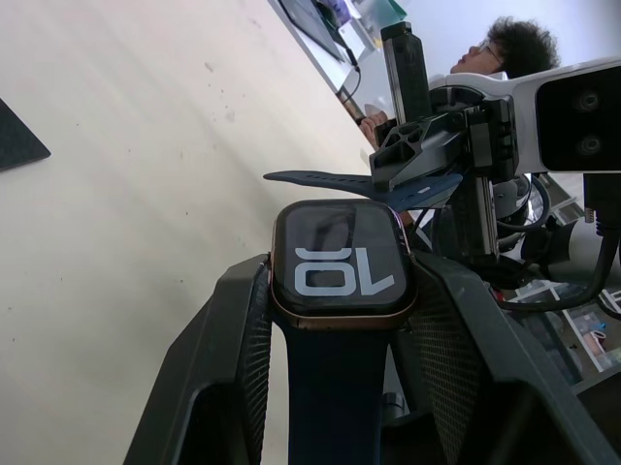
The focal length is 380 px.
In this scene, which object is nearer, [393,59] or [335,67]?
[393,59]

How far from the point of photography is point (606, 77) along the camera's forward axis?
0.14 metres

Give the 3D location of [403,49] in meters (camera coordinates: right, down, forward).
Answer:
(0.044, -0.079, 0.166)

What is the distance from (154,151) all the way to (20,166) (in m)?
0.07

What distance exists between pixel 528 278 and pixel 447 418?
0.33 meters

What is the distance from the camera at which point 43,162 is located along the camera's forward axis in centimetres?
15.0

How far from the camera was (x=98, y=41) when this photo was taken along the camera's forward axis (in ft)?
0.68

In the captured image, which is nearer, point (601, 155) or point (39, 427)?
point (39, 427)

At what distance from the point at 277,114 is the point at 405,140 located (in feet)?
0.83

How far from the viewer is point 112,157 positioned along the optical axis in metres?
0.18

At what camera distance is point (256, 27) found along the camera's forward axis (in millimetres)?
443

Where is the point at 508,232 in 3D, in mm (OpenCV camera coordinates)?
(174, 2, 317)

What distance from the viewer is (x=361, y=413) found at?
0.299 ft

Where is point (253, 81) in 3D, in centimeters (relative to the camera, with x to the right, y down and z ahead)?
(-4.6, -13.6, 35.1)

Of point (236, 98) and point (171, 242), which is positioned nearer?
point (171, 242)

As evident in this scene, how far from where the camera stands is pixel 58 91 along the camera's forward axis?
171 millimetres

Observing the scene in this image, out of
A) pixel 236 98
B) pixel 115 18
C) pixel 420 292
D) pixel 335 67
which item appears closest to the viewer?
pixel 420 292

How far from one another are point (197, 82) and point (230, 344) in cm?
24.7

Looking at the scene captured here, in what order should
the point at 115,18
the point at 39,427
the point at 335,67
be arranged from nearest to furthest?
1. the point at 39,427
2. the point at 115,18
3. the point at 335,67

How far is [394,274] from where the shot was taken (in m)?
0.09

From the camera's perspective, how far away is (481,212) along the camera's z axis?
181mm

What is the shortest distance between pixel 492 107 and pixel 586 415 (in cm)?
13.8

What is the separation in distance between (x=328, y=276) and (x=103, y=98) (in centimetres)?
16.6
